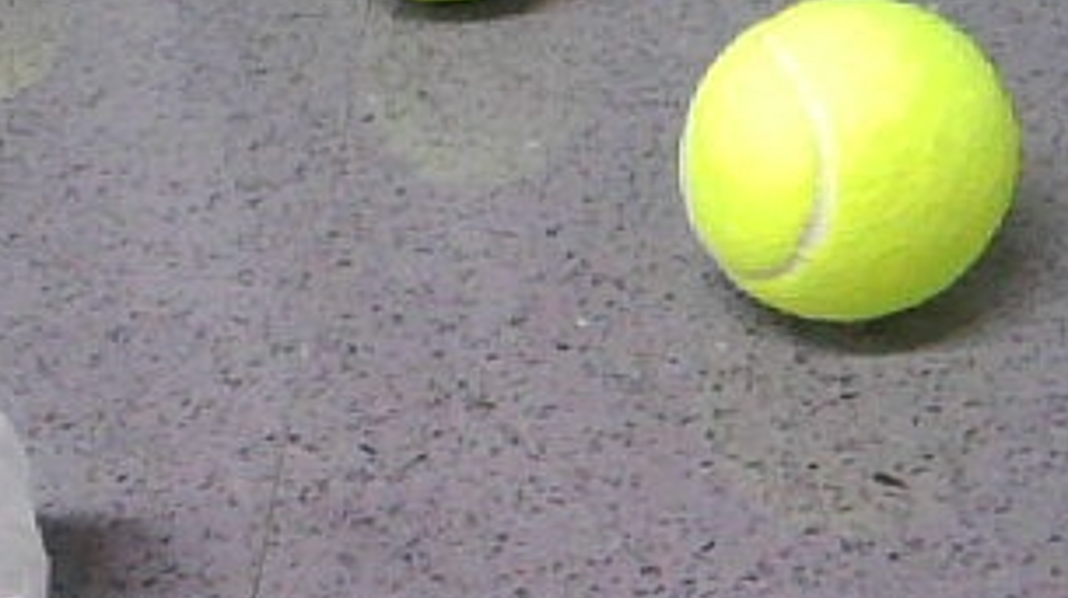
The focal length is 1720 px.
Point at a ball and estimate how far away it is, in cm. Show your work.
Position in the image: (856, 138)
Endpoints: (681, 157), (1020, 157)
Span in the image = 1020 − 681 = 339 px
Real span ≈ 6.7 cm
Depth = focal length × real span ÷ span in the image = 1720 × 6.7 ÷ 339 = 34.0 cm
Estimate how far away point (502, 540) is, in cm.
33.4
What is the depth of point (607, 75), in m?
0.46
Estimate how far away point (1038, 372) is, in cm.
34.8
